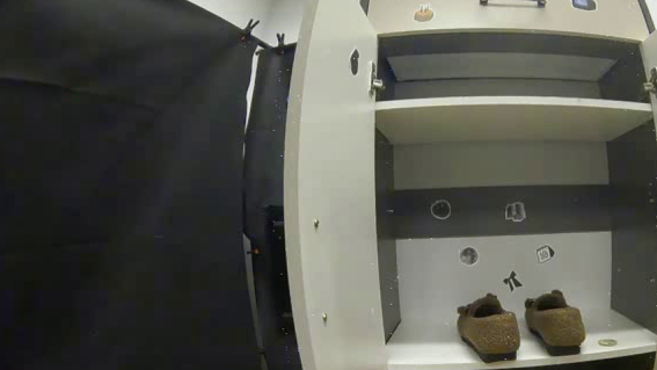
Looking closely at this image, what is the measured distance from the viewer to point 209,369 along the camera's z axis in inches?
36.68

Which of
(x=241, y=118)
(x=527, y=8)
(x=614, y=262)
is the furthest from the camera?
(x=241, y=118)

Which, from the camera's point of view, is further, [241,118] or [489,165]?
[241,118]

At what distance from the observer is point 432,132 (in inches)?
27.31

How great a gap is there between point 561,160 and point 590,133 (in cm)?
12.4

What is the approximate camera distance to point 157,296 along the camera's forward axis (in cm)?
85.8

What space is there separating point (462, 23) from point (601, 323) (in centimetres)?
68.6

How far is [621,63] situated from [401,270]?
0.688 m

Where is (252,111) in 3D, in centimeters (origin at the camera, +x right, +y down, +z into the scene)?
(-29.1, -29.9, 131.4)

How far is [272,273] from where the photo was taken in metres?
1.196

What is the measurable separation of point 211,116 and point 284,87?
0.315 meters

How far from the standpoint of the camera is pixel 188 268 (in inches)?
38.60

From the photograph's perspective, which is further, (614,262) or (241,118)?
(241,118)

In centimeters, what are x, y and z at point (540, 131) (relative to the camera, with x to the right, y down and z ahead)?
(39.4, -13.2, 62.5)

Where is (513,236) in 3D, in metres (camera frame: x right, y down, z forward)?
(0.392, 0.119, 0.710)

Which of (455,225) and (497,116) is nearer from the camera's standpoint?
(497,116)

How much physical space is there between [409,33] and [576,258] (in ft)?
2.077

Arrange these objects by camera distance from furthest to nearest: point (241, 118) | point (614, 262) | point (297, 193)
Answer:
point (241, 118)
point (614, 262)
point (297, 193)

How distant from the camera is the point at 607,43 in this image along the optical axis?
18.77 inches

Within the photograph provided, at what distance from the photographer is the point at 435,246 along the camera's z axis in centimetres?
75.9

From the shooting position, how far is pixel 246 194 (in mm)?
1260

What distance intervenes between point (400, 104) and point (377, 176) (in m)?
0.167

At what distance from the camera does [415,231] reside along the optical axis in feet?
2.549
